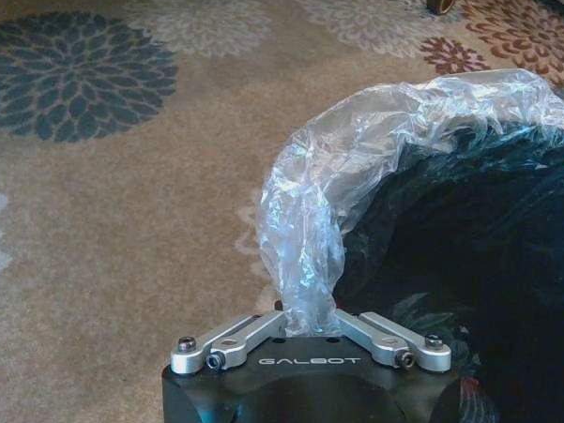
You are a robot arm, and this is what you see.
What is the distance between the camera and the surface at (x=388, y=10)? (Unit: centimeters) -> ~110 cm
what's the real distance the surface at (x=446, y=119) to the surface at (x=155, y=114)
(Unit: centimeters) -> ~60 cm
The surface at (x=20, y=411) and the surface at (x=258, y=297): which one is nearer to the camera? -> the surface at (x=20, y=411)
